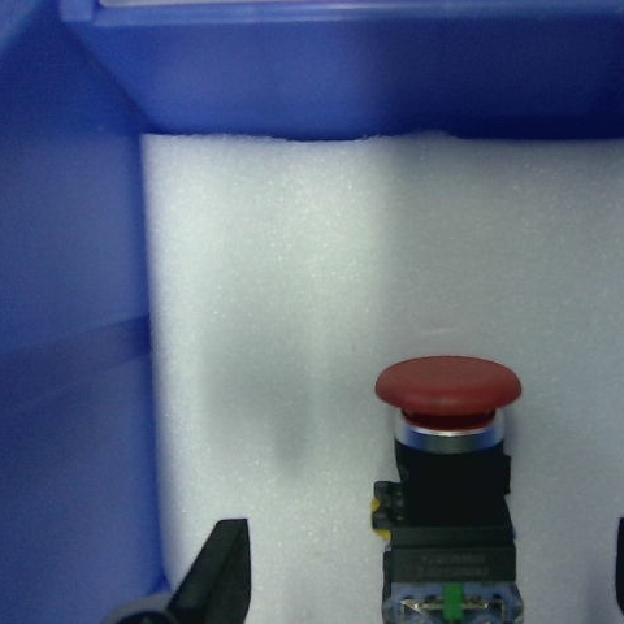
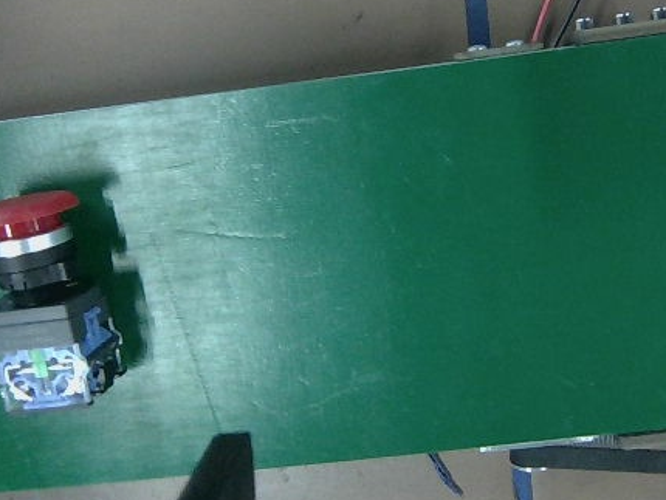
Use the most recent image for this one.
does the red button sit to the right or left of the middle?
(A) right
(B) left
B
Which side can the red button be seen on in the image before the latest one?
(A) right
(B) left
A
